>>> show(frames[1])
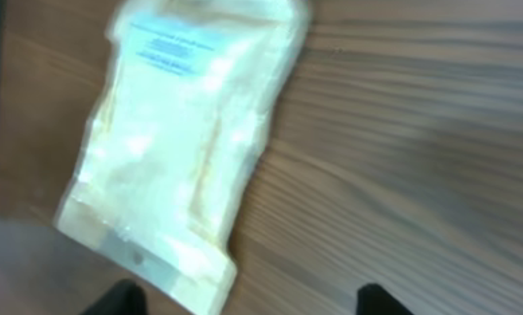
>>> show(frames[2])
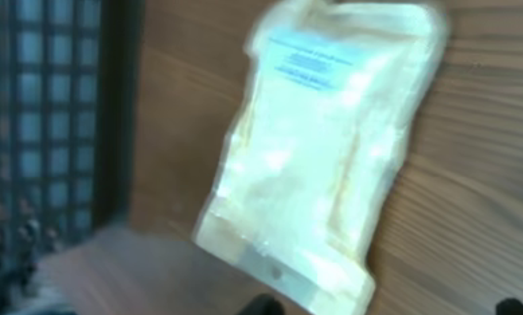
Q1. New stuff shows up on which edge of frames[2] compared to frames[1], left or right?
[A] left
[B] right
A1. A

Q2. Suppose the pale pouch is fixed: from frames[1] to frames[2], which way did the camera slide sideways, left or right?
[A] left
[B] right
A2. A

